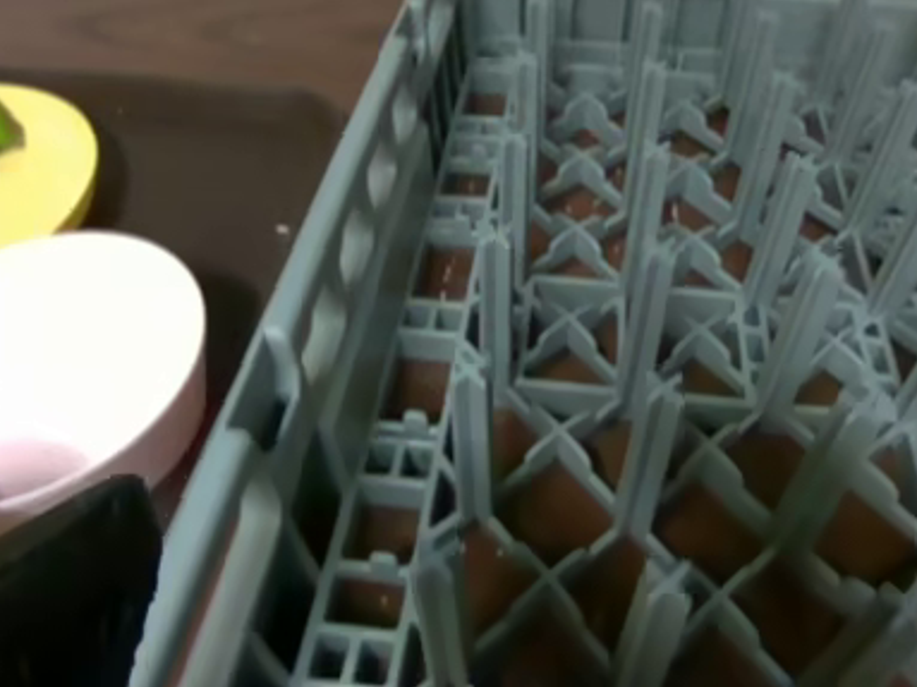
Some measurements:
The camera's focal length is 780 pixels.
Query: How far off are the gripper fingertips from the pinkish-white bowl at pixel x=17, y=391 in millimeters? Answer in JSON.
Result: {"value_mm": 284}
